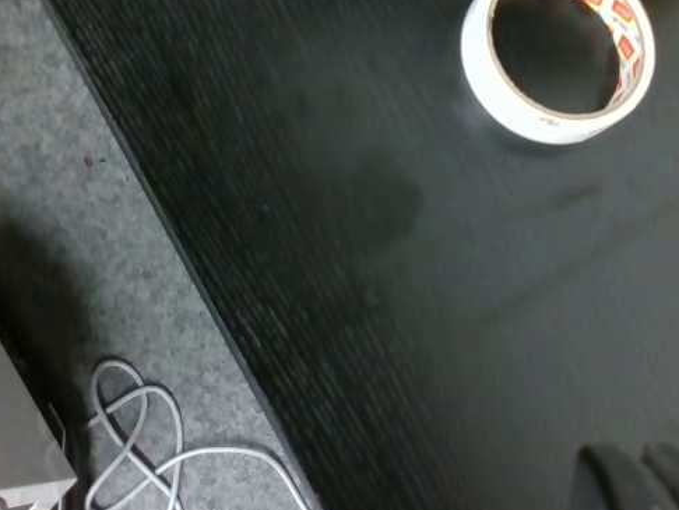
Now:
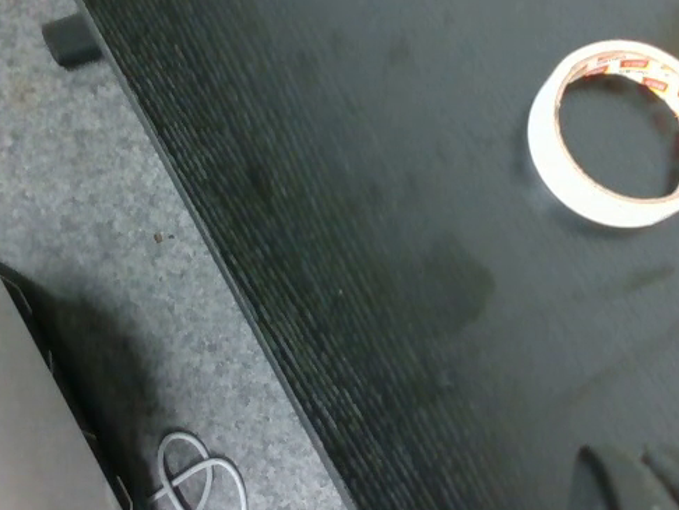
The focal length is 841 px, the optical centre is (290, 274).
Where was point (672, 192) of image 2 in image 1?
[603, 107]
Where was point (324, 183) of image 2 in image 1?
[250, 93]
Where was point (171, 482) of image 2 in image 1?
[105, 410]
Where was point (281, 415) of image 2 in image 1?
[217, 343]
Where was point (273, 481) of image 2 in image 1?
[209, 407]
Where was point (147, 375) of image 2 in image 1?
[79, 302]
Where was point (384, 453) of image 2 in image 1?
[309, 370]
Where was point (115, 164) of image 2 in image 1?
[41, 82]
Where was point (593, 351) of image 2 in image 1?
[519, 268]
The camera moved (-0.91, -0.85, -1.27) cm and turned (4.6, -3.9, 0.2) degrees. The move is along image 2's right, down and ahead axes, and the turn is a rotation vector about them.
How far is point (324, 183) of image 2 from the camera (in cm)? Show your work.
In image 1: (250, 93)
Lens distortion: small
With the camera's turn undone = (250, 93) rotated by (-4.6, 3.9, -0.2) degrees = (307, 163)
Shift in y = 163 - 183 = -20 px
Pixels from centre = 163 - 274 = -111 px
Depth = (focal length × move down - pixels from centre × move ahead) / shift = (841 × (-0.85) - (-111) × (-1.27)) / (-20) = (-714.85 - 140.97) / (-20) = -855.82 / (-20) = 42.8 cm
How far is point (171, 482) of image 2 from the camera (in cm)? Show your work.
In image 1: (105, 410)
Lens distortion: small
With the camera's turn undone = (105, 410) rotated by (-4.6, 3.9, -0.2) degrees = (162, 479)
Shift in x = 162 - 171 = -9 px, too small to triangulate
Estimated depth ≈ 103.8 cm
